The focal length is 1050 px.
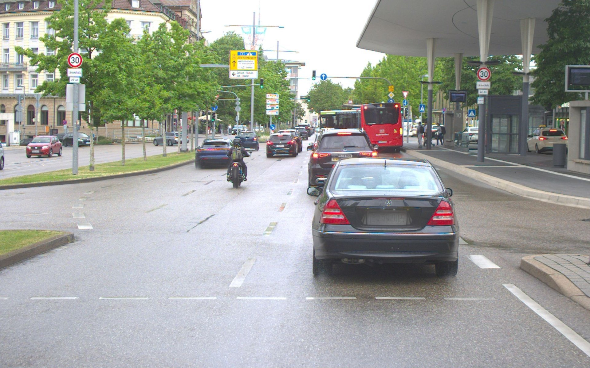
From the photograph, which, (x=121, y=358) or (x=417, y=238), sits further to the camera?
(x=417, y=238)

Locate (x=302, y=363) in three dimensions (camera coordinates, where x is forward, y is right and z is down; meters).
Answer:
(7.54, 0.07, 1.31)

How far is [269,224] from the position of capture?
1900 cm

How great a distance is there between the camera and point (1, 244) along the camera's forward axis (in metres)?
14.8

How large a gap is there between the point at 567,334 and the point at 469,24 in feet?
172

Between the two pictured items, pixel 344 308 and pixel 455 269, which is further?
pixel 455 269

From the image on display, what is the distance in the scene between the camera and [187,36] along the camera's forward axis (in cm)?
6726

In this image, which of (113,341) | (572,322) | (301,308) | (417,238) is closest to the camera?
(113,341)

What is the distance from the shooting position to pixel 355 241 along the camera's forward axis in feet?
36.5

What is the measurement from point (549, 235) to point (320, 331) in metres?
8.92

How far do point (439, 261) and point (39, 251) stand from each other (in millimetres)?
6146

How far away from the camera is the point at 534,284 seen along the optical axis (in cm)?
1146

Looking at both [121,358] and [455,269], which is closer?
[121,358]

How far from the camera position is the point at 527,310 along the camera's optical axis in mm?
9695

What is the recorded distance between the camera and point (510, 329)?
8.78 meters

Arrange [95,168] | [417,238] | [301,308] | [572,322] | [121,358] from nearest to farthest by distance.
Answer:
1. [121,358]
2. [572,322]
3. [301,308]
4. [417,238]
5. [95,168]

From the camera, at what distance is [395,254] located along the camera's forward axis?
1101 cm

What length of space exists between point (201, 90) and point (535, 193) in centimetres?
4424

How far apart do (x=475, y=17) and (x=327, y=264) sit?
45.7 metres

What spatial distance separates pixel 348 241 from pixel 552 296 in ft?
7.10

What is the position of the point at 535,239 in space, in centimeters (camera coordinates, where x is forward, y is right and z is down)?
(1607, 370, 91)

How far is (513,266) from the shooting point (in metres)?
13.1

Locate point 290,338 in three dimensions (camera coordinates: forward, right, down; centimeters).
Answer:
(840, -2, 126)
